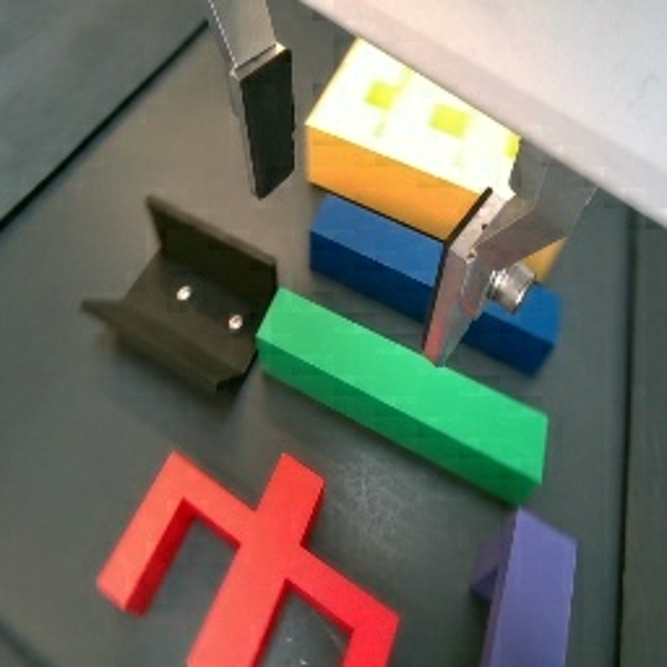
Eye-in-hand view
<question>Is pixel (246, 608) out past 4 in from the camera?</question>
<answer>yes</answer>
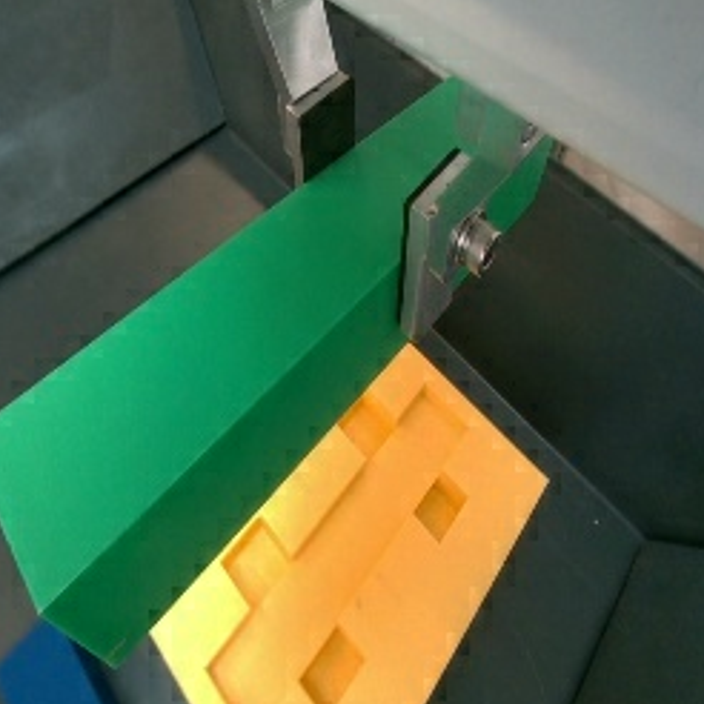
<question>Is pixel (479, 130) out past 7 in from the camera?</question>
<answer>no</answer>
